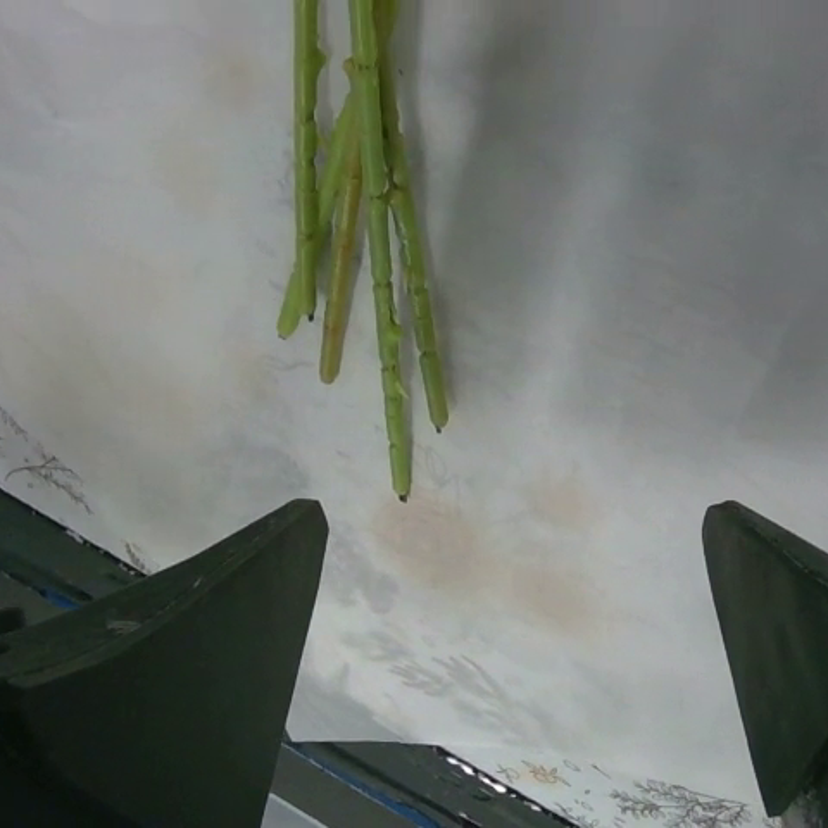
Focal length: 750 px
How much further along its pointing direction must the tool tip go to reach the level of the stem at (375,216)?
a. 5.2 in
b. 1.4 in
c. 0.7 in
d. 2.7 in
d
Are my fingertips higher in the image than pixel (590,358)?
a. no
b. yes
a
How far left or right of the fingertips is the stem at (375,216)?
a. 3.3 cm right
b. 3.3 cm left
b
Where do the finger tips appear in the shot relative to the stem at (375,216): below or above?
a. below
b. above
a
